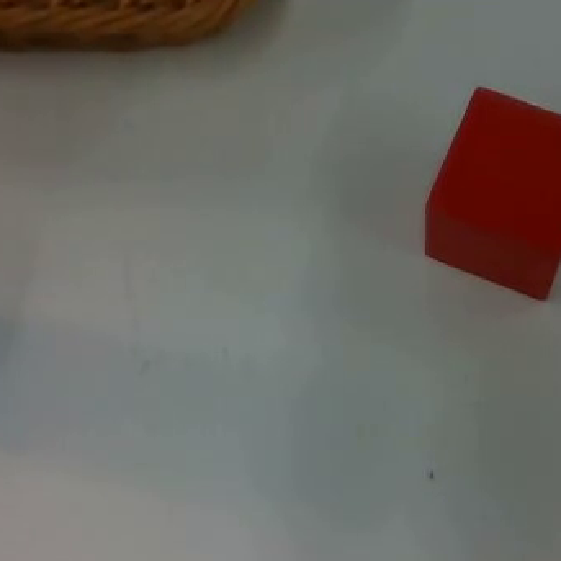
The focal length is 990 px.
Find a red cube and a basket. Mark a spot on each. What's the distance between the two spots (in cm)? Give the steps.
Red cube: pixel (516, 192), depth ≈ 33.1 cm
Basket: pixel (79, 8), depth ≈ 33.6 cm
Difference in the image plane ≈ 15.8 cm
Depth difference = 33.6 − 33.1 = 0.5 cm
Distance = √(difference in the image plane² + depth difference²) = √(15.8² + 0.5²) = 15.8 cm
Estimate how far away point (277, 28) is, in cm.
39.9
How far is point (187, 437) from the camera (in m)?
0.358
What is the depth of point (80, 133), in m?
0.387
